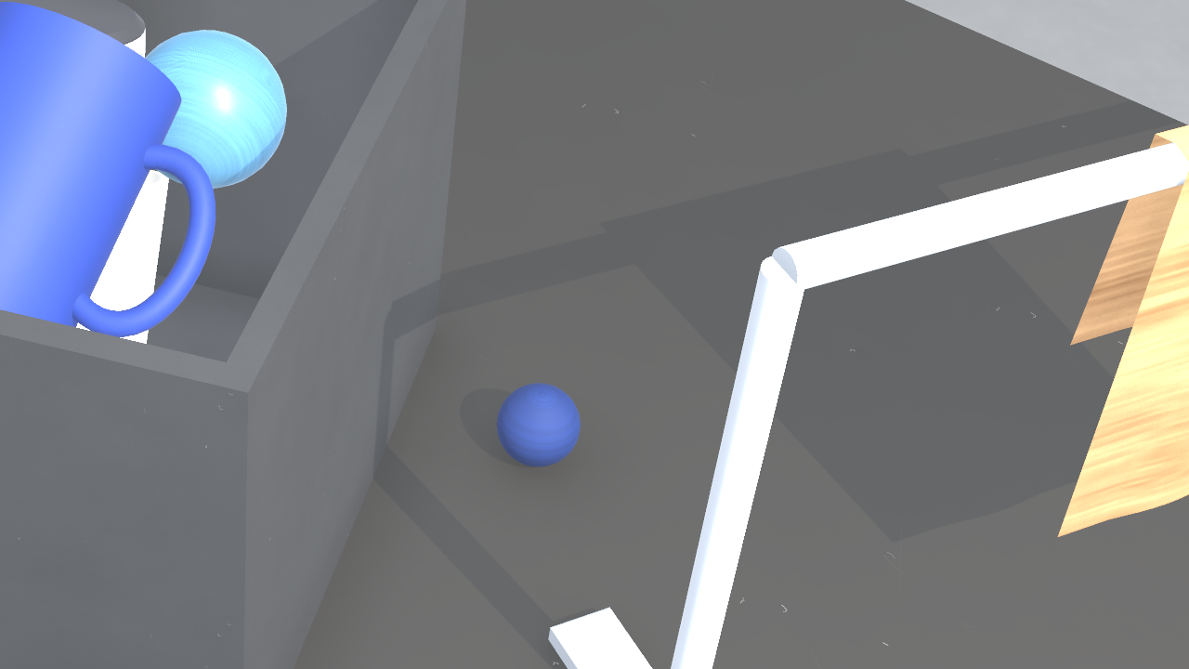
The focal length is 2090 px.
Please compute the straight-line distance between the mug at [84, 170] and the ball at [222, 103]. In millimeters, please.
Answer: ~101 mm
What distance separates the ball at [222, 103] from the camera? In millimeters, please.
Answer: ~856 mm
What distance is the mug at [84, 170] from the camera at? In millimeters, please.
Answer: ~767 mm
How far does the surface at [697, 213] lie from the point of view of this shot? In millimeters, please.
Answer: ~1168 mm
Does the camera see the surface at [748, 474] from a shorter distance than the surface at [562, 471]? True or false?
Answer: True
